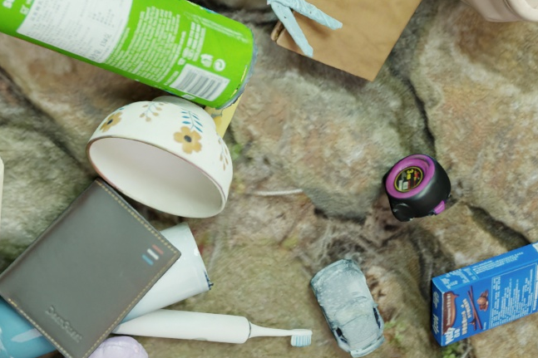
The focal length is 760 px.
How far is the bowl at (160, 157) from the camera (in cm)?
58.8
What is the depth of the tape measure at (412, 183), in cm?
70.4
